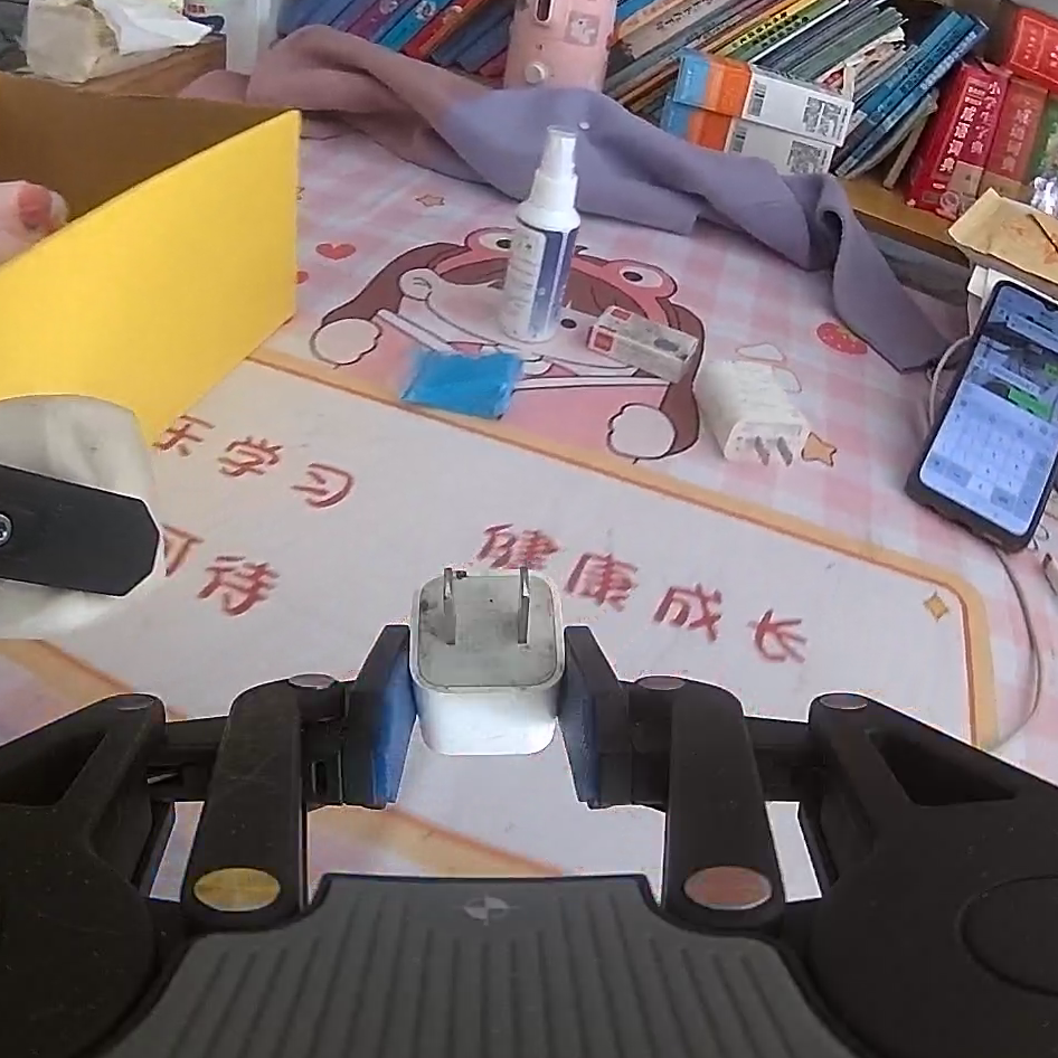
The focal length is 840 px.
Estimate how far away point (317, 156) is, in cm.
63.1
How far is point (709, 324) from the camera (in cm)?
50.0
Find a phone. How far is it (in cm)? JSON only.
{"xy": [1007, 408], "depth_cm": 38.8}
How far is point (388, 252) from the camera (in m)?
0.52
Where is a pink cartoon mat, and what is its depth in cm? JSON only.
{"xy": [844, 509], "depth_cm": 37.7}
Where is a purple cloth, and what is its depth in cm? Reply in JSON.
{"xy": [621, 151], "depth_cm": 58.7}
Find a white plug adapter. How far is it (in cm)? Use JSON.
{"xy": [483, 671], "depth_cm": 12.6}
